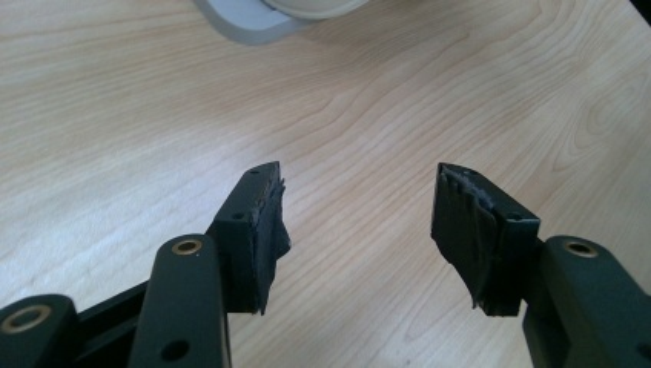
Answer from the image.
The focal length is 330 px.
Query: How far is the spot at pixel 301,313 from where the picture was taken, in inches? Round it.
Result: 6
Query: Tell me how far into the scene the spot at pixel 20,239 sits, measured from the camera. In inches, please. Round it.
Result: 5
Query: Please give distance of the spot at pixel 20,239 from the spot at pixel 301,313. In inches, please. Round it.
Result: 4
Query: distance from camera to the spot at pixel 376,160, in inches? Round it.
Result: 8
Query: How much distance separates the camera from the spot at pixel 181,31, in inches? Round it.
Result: 7
